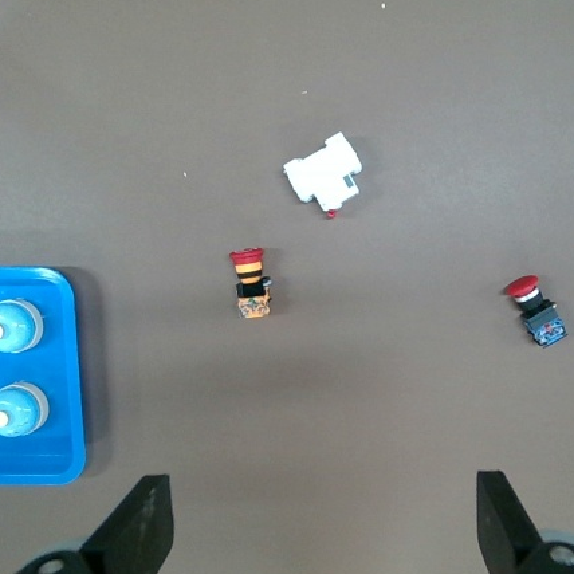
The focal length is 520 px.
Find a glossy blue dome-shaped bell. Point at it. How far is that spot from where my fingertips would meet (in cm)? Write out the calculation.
Where the fingertips would meet: at (324, 482), depth ≈ 16.4 cm
Glossy blue dome-shaped bell: at (11, 325), depth ≈ 58.3 cm
Forward = object depth − fingertip depth = 58.3 − 16.4 = 41.9 cm
Right of the fingertips ≈ -38.2 cm
Down from the fingertips ≈ -2.3 cm
Straight-line distance = √(forward² + right² + down²) = √(41.9² + (-38.2)² + (-2.3)²) = 56.7 cm
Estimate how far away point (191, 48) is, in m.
0.584
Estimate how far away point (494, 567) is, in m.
0.131
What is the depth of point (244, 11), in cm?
57.7
